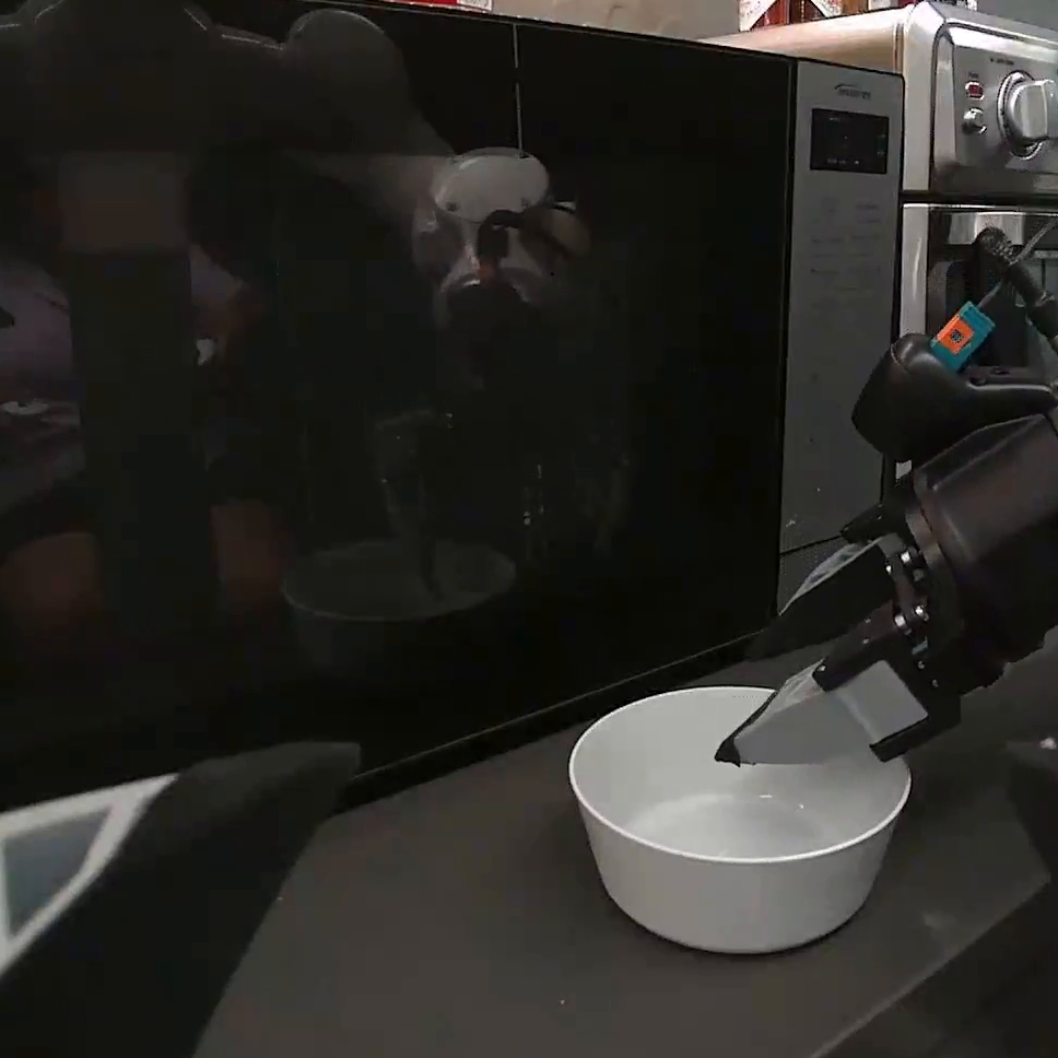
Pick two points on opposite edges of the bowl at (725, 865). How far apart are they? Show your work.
True span ~ 11.6 cm
Edge pixels: (575, 745), (869, 892)
Span in the image = sqrt((869 - 575)**2 + (892 - 745)**2) = 329 px
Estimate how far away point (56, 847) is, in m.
0.08
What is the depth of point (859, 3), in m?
0.84
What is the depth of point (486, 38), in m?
0.39
